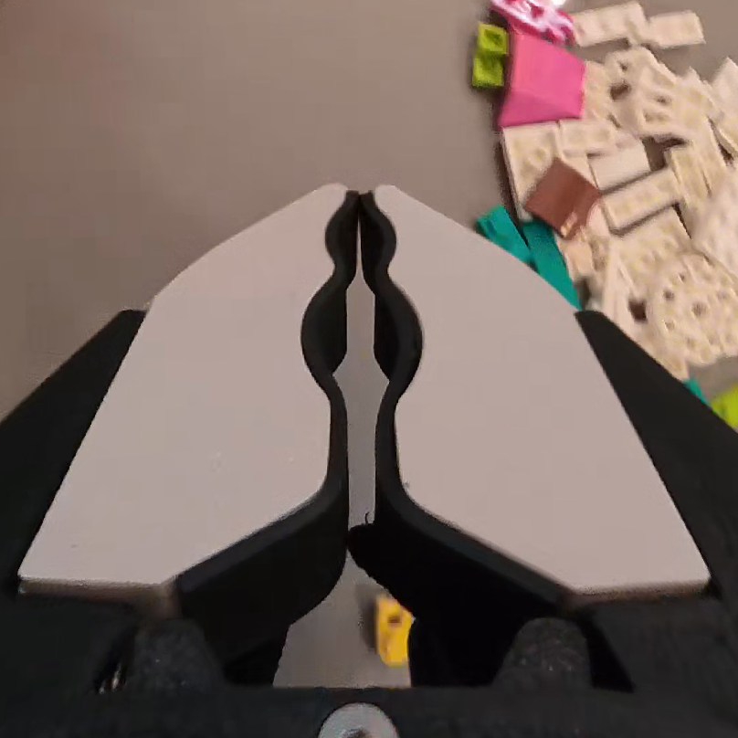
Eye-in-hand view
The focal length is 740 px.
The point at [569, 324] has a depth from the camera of 0.094 meters.
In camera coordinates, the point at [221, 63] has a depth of 0.171 meters.
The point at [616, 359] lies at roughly 0.089 meters from the camera.
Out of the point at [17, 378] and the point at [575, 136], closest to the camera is the point at [17, 378].
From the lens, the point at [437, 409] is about 0.083 meters away.
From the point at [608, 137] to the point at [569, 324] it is 0.121 meters.
